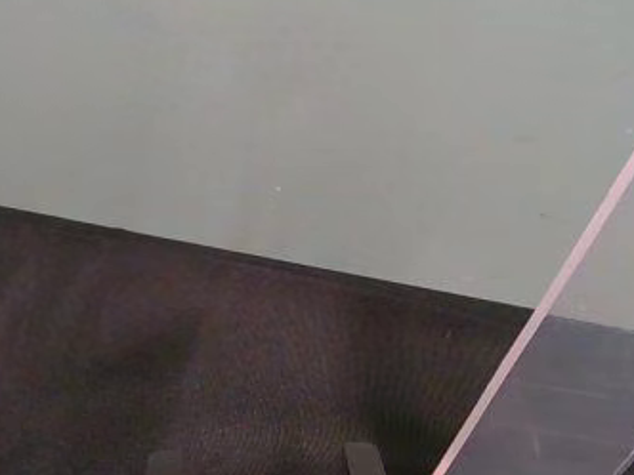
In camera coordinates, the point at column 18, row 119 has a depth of 57.8 cm.
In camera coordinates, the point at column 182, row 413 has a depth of 23.8 cm.
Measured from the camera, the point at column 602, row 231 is 17.0 cm away.
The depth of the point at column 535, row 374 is 19.4 cm.
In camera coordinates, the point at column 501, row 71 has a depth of 55.2 cm.
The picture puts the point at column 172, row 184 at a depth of 62.3 cm.
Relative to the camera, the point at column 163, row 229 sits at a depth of 65.9 cm.
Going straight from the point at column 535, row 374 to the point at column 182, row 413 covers 10.8 cm.
